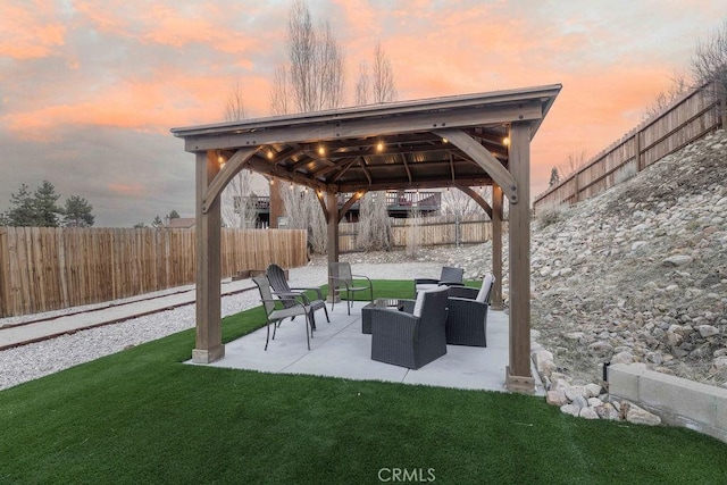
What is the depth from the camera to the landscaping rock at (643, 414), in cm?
248.4
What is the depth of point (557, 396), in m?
2.804
